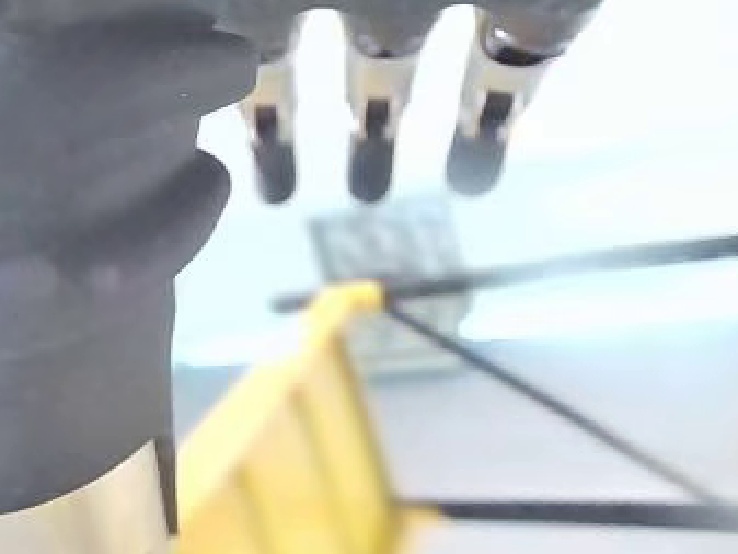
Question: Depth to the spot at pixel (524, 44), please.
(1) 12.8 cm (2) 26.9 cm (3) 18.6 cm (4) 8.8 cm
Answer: 1

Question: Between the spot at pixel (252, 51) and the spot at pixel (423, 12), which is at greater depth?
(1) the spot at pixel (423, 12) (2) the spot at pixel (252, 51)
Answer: 1

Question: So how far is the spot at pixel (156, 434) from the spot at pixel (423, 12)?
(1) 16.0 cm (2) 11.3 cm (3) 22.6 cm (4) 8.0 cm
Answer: 4

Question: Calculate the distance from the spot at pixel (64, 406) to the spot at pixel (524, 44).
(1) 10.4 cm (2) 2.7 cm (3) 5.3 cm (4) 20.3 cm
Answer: 1

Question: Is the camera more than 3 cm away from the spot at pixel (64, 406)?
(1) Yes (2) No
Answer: 1

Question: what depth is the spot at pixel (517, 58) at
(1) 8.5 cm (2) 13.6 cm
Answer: 2

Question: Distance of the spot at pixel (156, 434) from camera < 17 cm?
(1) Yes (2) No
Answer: 1

